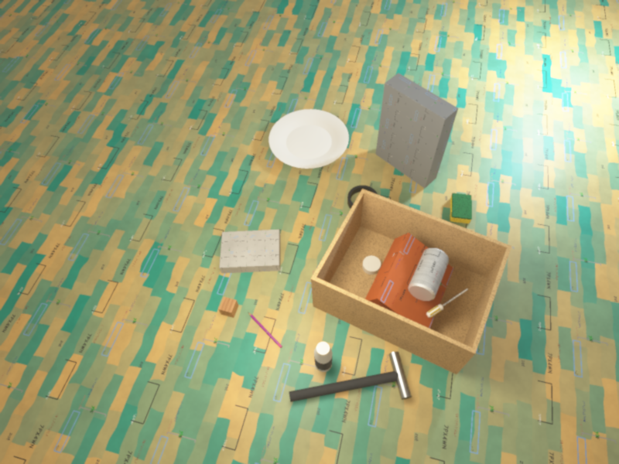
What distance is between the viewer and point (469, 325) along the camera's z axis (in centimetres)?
119.7

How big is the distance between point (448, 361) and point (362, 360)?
0.684 feet

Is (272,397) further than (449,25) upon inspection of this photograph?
No

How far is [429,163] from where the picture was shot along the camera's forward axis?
1347mm

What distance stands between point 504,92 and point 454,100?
186 mm

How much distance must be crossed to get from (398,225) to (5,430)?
110.7cm

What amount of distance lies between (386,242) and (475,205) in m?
0.309

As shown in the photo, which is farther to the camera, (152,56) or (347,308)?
(152,56)

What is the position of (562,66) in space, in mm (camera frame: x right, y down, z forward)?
(947, -620, 1716)

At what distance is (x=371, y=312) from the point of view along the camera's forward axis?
1083 mm

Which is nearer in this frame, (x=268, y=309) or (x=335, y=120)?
(x=268, y=309)

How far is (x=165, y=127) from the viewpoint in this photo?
162.0 cm

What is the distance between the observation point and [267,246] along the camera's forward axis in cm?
130.6

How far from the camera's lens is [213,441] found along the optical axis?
1.073 m

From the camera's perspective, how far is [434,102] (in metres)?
1.222

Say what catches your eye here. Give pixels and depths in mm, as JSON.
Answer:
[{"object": "can", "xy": [429, 274], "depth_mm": 1098}, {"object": "box", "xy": [250, 251], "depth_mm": 1299}, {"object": "hammer", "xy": [360, 383], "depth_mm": 1107}]

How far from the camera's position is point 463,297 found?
1.239 m

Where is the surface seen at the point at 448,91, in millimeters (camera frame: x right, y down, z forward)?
(504, -509, 1665)
